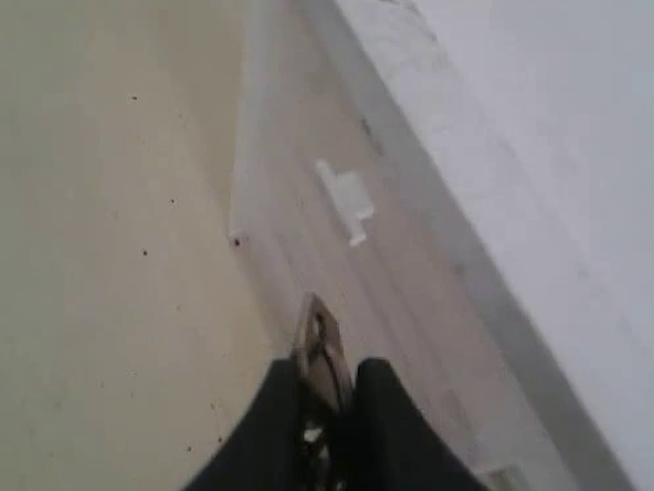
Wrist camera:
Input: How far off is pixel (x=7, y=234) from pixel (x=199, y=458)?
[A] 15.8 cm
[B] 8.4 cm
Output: [A]
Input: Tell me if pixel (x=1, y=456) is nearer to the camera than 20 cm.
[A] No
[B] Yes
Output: [A]
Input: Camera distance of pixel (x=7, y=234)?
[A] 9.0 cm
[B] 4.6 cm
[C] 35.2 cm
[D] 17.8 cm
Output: [C]
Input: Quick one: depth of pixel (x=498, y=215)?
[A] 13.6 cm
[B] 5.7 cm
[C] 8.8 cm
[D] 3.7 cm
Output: [A]
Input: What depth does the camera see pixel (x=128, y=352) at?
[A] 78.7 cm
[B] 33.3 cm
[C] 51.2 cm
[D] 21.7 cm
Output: [B]
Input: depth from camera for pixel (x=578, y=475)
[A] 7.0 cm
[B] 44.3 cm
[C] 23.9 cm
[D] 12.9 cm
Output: [D]
